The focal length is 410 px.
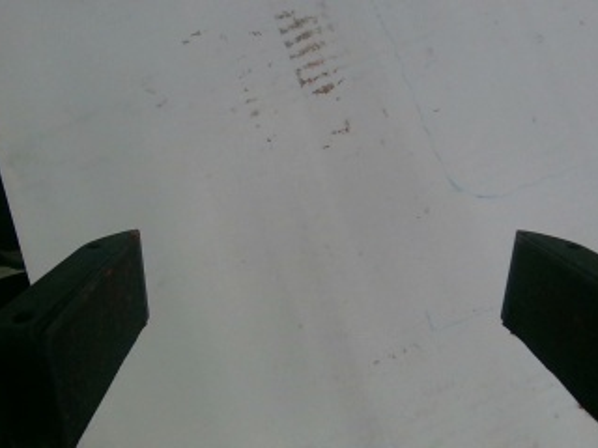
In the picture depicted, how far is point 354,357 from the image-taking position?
0.918 ft

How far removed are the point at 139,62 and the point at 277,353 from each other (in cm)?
23.4

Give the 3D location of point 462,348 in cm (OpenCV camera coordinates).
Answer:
(11.4, 8.7, 28.6)

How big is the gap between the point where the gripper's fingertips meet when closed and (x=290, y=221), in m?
0.177

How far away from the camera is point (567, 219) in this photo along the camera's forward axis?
0.304 m

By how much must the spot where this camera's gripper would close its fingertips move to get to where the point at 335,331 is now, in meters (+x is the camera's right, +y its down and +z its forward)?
(0.020, 0.068, 0.169)

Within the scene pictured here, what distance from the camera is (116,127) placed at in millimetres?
289

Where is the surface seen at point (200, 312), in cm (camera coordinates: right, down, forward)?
(-6.7, 6.1, 27.6)

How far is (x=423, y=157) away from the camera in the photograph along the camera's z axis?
0.302 m

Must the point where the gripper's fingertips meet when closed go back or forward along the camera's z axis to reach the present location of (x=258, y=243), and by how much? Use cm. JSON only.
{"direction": "forward", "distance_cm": 17.3}

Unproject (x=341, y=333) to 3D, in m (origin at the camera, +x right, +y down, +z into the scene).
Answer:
(0.029, 0.075, 0.281)

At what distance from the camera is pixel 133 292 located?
3.48 inches

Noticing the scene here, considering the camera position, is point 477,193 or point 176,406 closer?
point 176,406

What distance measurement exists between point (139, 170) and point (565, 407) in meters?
0.340

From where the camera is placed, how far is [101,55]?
295mm

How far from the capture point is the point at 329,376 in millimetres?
277

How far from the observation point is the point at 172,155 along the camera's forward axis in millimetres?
289

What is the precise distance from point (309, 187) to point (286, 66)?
9.4cm

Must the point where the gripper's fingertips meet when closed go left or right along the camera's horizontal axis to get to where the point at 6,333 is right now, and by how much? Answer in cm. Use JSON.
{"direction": "left", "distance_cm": 4.6}

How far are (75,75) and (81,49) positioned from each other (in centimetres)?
2.1

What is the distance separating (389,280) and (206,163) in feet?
0.508

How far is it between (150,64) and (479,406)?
0.337 meters

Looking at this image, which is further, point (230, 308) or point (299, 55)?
point (299, 55)

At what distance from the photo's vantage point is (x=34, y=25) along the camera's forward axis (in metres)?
0.295
